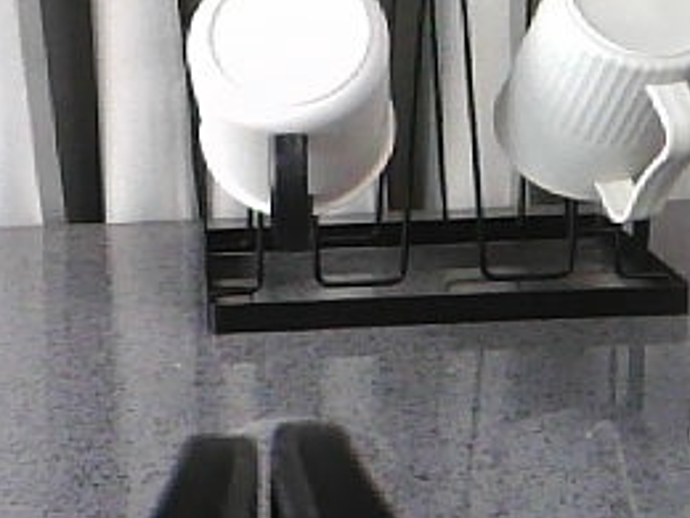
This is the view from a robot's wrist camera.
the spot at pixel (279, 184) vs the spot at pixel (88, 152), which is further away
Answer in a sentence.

The farther one is the spot at pixel (88, 152).

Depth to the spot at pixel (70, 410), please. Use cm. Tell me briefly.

About 51.6 cm from the camera.

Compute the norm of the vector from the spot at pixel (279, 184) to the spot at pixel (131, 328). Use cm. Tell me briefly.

About 11.2 cm, straight-line.

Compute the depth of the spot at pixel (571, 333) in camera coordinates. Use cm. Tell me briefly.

Roughly 58.5 cm.

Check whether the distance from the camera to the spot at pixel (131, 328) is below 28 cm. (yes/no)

no

